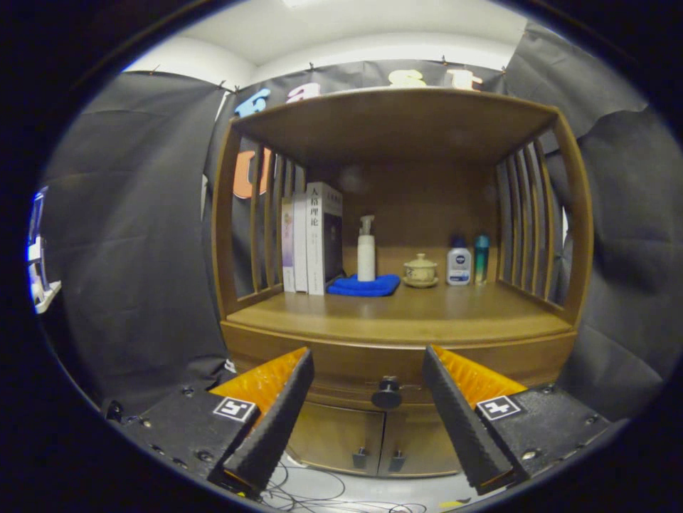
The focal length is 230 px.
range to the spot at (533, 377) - 0.184 m.
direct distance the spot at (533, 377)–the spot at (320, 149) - 0.637 m.
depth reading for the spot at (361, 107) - 0.279 m.
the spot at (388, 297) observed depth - 0.438 m.
